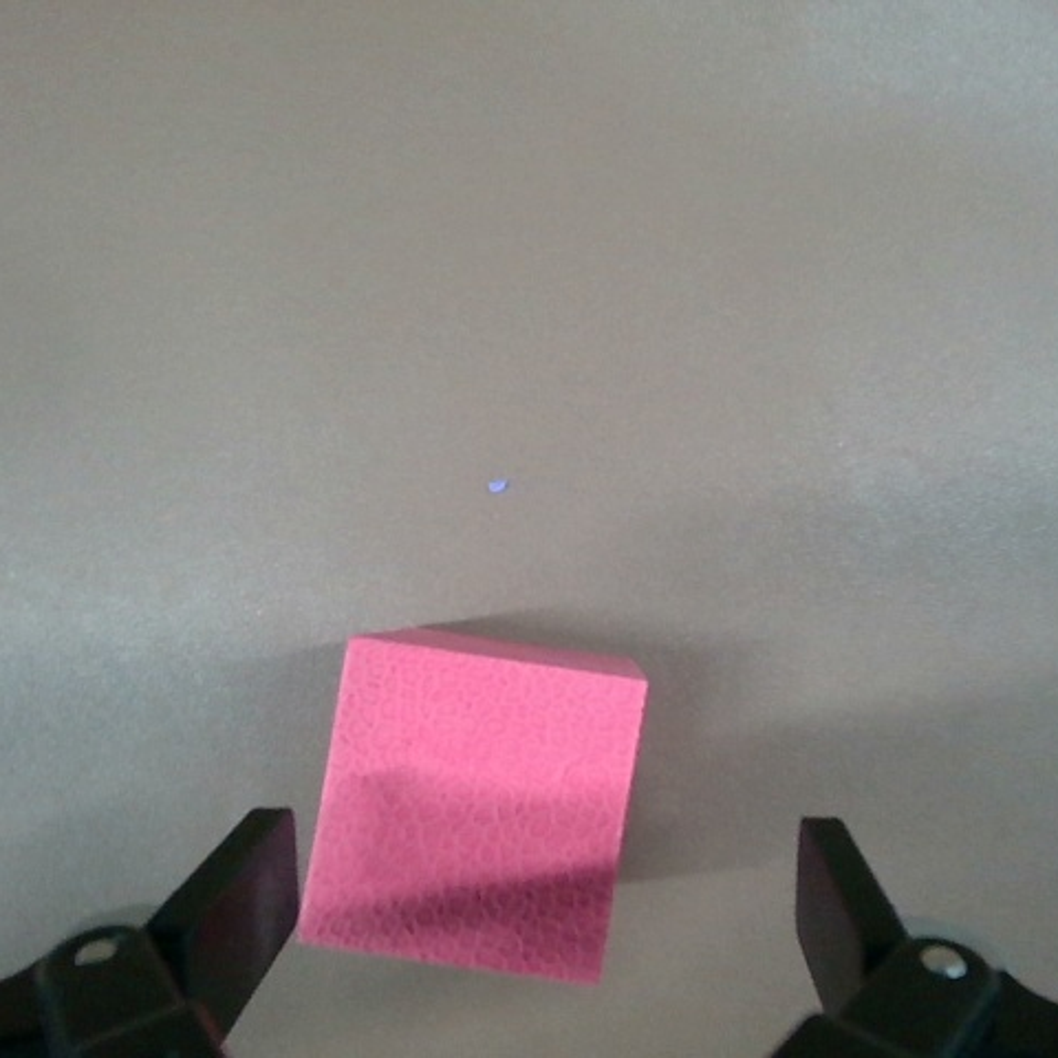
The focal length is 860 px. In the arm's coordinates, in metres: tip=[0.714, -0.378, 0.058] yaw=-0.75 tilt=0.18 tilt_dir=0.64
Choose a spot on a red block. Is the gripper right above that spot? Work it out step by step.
Red block: at (474, 803)
Where the gripper would land: (548, 859)
Error right in the picture ≈ -0.014 m
Error up in the picture ≈ 0.012 m
Picture right, in the arm's axes = (cos(yaw), sin(yaw)) = (cos(-0.75), sin(-0.75)) = (0.732, -0.682)
Picture up, in the arm's axes = (-sin(yaw), cos(yaw)) = (0.682, 0.732)
Move = error right × picture right + error up × picture up = -0.014 × (0.732, -0.682) + 0.012 × (0.682, 0.732) = (-0.002, 0.018) m
Target = tip + move = (0.714, -0.378) + (-0.002, 0.018) = (0.712, -0.360) m
Distance to move = √((-0.002)² + 0.018²) = 0.018 m
Lined up (within 0.02 m)? 0.018 < 0.02, so yes
